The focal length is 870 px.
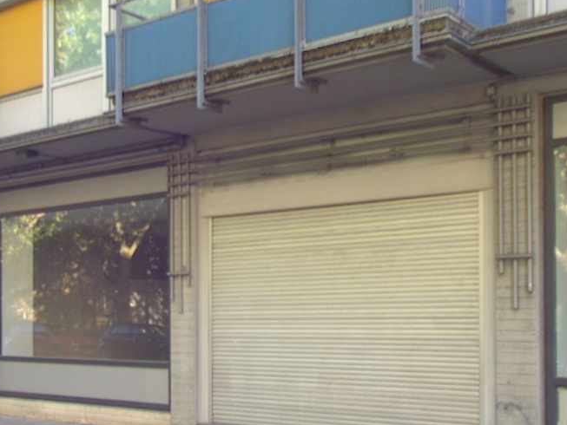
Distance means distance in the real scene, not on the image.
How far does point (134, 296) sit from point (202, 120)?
11.9 metres

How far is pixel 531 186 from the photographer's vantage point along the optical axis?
829 cm

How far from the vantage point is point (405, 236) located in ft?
29.7

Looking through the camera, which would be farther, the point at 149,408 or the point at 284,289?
the point at 149,408

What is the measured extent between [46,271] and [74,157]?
7.69 m

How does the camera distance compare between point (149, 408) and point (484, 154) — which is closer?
point (484, 154)

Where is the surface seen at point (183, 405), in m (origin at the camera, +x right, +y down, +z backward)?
(-1.20, 2.26, -10.28)

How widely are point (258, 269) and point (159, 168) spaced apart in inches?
77.5

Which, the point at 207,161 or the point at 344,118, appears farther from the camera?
the point at 207,161

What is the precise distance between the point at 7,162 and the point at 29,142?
1258 mm

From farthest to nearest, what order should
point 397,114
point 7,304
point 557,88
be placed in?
point 7,304
point 397,114
point 557,88

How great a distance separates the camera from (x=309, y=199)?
9.73m

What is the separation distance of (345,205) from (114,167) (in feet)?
11.3

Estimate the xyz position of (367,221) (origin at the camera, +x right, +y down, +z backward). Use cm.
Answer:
(85, 10, -930)

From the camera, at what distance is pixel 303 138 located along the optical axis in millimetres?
9805

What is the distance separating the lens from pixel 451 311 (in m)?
8.73

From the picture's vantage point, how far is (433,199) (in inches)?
351

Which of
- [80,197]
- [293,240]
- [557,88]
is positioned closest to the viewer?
[557,88]

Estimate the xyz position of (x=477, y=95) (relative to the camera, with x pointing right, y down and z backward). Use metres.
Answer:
(1.79, -1.06, -8.74)

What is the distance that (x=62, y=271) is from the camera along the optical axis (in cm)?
1902

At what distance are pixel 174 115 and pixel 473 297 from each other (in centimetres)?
360

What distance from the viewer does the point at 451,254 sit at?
28.8 feet

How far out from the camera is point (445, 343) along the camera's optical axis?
28.5 feet
